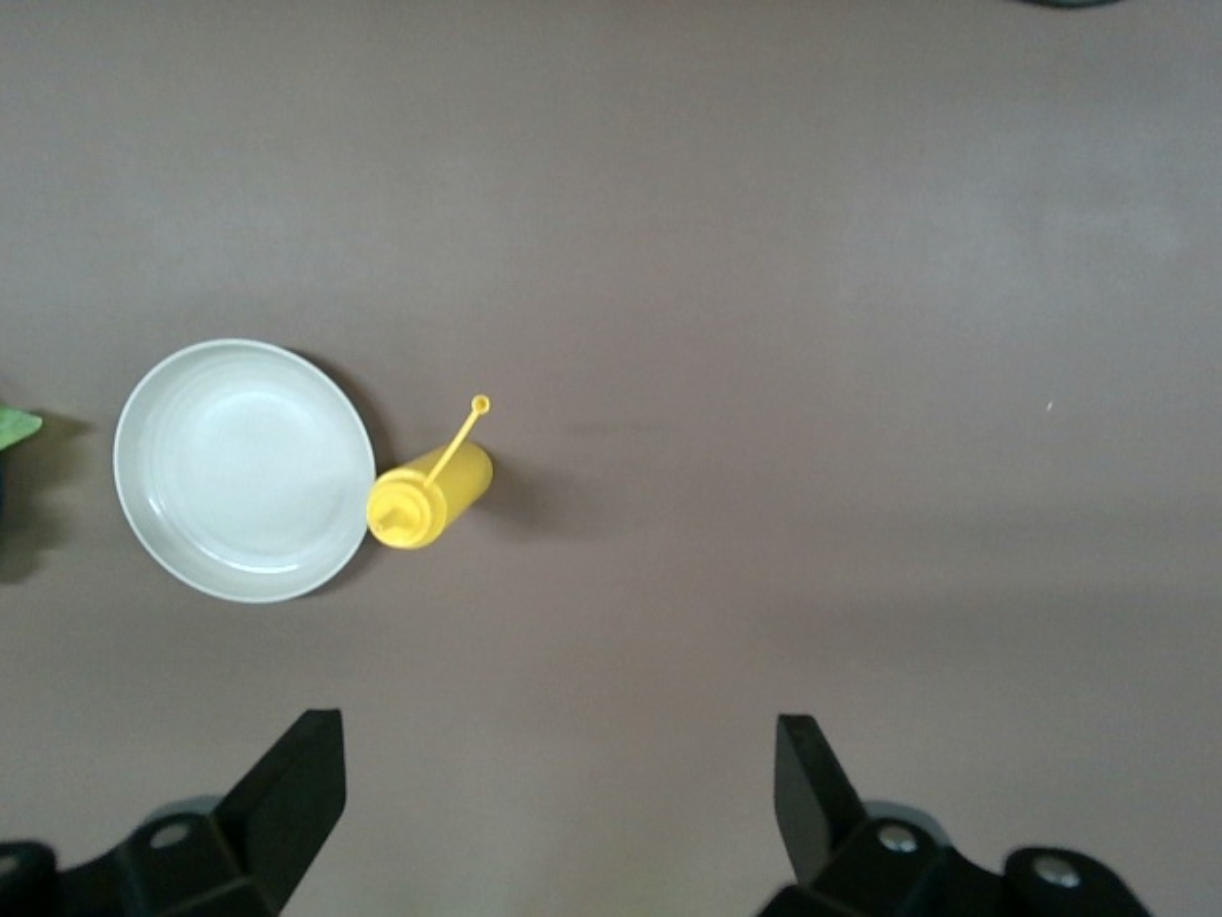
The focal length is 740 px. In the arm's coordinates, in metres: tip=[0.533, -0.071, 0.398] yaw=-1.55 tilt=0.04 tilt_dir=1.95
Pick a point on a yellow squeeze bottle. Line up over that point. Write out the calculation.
Yellow squeeze bottle: at (417, 497)
Spot straight below the gripper: (617, 472)
Error right in the image ≈ -0.108 m
Error up in the image ≈ 0.007 m (measured parallel to the ground, though from here the point appears below the landing spot)
Image right, in the arm's axes = (cos(yaw), sin(yaw)) = (cos(-1.55), sin(-1.55)) = (0.021, -1.000)
Image up, in the arm's axes = (-sin(yaw), cos(yaw)) = (1.000, 0.021)
Move = error right · image right + error up · image up = -0.108 · (0.021, -1.000) + 0.007 · (1.000, 0.021) = (0.005, 0.108) m
Goal = tip + move = (0.533, -0.071) + (0.005, 0.108) = (0.538, 0.037) m
Length of the move = √(0.005² + 0.108²) = 0.108 m
Lined up to begin with (within 0.02 m)? 0.108 ≥ 0.02, so no
